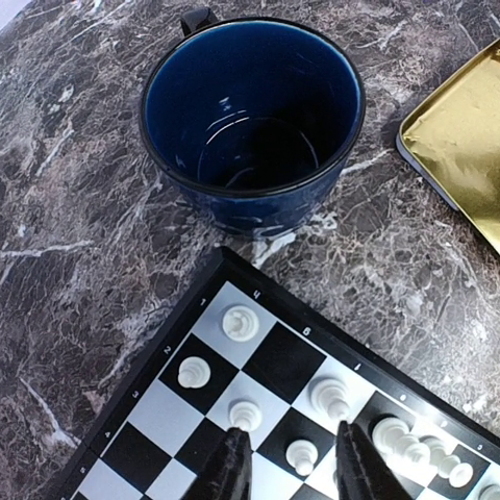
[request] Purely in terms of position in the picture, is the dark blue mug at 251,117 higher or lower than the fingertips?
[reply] The dark blue mug at 251,117 is higher in the picture.
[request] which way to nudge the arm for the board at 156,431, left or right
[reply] Should be left.
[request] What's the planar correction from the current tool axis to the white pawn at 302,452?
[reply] The alignment correction needed for the white pawn at 302,452 in the gripper frame is 0.6 cm to the right and 7.0 cm down.
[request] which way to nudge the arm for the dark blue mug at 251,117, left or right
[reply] Should be left.
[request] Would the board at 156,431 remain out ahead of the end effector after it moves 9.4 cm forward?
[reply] no
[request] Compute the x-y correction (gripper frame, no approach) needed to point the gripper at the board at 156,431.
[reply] In the gripper's own frame, pointing the fingers straight at the board at 156,431 calls for a shift of 7.1 cm to the left and 6.8 cm down.
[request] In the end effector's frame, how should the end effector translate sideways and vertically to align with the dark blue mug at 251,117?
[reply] You'd move 2.4 cm to the left and 7.8 cm up.
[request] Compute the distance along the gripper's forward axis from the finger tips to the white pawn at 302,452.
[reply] It's 4.3 cm.
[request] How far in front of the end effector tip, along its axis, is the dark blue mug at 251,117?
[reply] About 15.7 cm, forward only.
